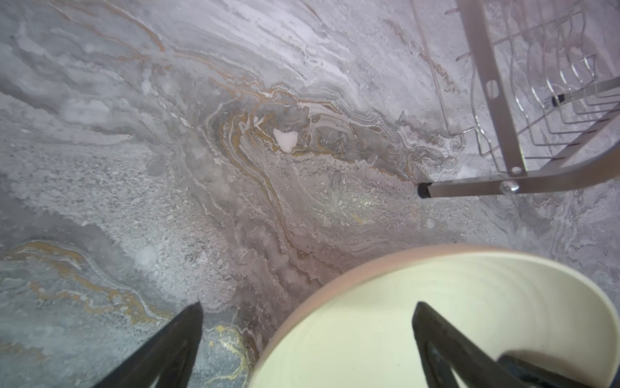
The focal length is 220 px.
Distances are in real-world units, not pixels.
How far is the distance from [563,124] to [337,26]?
0.41 m

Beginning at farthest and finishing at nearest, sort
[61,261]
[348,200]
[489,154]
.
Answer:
[489,154] → [348,200] → [61,261]

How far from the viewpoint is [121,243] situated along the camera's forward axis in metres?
0.14

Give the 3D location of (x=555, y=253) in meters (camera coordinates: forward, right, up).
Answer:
(0.327, 0.373, -0.089)

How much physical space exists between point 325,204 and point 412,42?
0.20 m

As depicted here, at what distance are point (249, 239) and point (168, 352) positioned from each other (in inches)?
3.94

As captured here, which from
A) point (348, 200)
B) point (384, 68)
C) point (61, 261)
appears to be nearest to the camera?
point (61, 261)

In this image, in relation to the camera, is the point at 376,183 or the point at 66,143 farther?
the point at 376,183

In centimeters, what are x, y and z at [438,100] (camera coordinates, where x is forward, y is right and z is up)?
(24.9, 14.9, 9.6)

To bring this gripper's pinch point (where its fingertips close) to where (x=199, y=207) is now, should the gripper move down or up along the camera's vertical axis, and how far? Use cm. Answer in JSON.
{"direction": "up", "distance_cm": 3.9}

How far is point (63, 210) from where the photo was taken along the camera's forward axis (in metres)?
0.13

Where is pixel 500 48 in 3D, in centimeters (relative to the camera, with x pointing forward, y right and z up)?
(29.6, 26.3, 18.1)

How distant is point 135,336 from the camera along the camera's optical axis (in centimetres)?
14.1

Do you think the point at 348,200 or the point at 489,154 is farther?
the point at 489,154

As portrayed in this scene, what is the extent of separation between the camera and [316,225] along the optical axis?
0.19m

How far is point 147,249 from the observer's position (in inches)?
5.71

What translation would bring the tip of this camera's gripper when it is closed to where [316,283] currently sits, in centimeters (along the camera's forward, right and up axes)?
(9.5, 0.8, -2.4)

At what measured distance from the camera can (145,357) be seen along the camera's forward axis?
0.208ft

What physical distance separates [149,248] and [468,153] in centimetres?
33.3

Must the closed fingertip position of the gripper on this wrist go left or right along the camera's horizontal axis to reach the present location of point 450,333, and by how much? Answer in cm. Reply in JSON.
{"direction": "right", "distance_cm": 5.0}

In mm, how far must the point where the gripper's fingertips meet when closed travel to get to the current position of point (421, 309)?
48

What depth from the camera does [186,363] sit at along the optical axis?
0.08m

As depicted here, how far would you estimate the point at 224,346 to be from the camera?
16.0cm

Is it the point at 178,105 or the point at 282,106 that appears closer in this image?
the point at 178,105

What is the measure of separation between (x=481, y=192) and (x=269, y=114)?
0.18 metres

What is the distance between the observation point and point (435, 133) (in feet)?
0.81

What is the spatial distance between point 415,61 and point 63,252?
330mm
